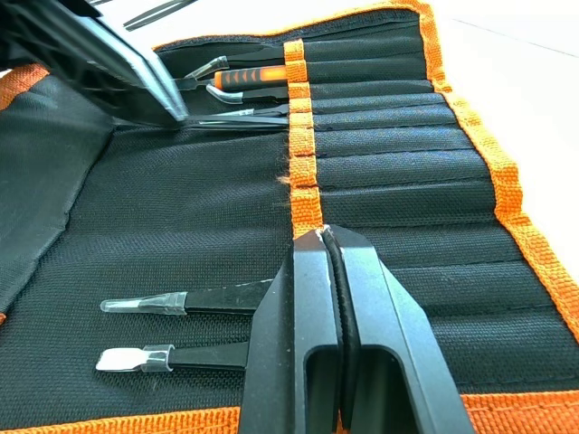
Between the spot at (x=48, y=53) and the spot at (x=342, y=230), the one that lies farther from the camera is the spot at (x=48, y=53).
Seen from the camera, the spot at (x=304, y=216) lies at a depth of one hundred fourteen millimetres.
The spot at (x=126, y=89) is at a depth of one hundred forty-two millimetres.
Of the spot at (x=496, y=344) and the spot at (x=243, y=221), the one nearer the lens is the spot at (x=496, y=344).
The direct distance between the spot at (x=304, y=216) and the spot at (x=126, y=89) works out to ninety-one millimetres.
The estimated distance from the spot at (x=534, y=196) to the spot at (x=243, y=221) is ninety-six millimetres.
